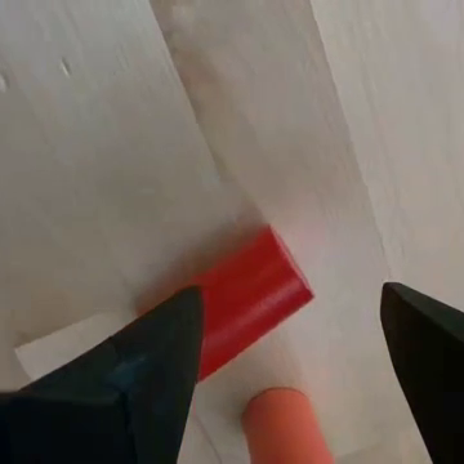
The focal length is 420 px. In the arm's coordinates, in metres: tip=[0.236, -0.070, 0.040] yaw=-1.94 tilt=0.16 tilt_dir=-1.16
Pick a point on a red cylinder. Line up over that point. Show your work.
Red cylinder: pixel (233, 303)
Where the gripper would land: (273, 272)
Error right in the image ≈ -0.013 m
Error up in the image ≈ -0.010 m
Image right, in the arm's axes = (cos(yaw), sin(yaw)) = (cos(-1.94), sin(-1.94)) = (-0.361, -0.933)
Image up, in the arm's axes = (-sin(yaw), cos(yaw)) = (0.933, -0.361)
Move = error right × image right + error up × image up = -0.013 × (-0.361, -0.933) + (-0.010) × (0.933, -0.361) = (-0.005, 0.016) m
Goal = tip + move = (0.236, -0.070) + (-0.005, 0.016) = (0.231, -0.054) m
Distance to move = √((-0.005)² + 0.016²) = 0.017 m
Lined up already (within 0.02 m)? 0.017 < 0.02, so yes
